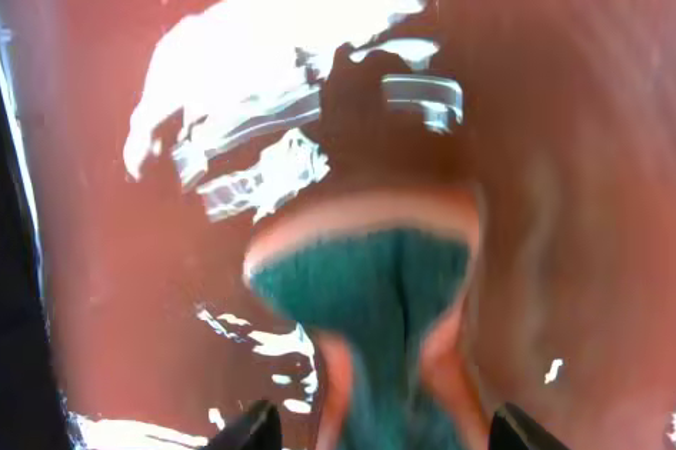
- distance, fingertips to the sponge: 3.0 centimeters.
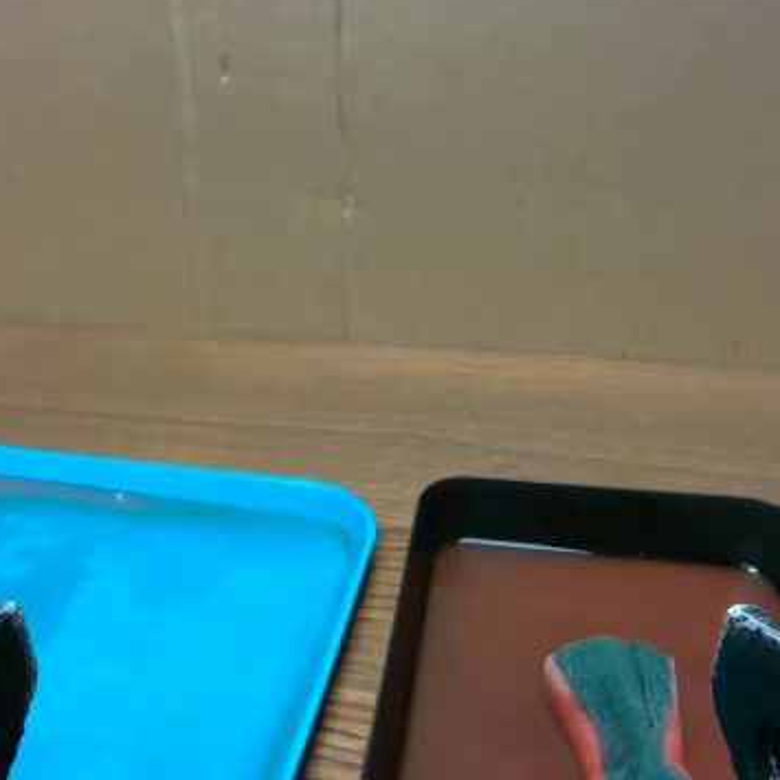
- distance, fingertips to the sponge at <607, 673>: 21.5 centimeters.
